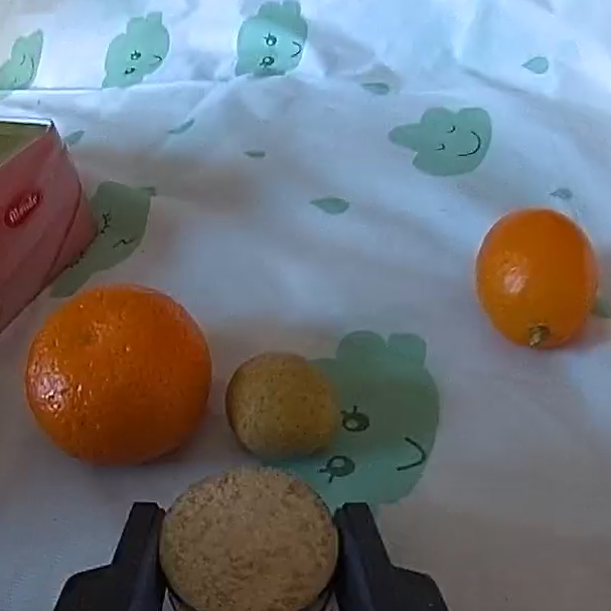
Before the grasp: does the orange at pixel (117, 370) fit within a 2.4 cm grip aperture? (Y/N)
N.
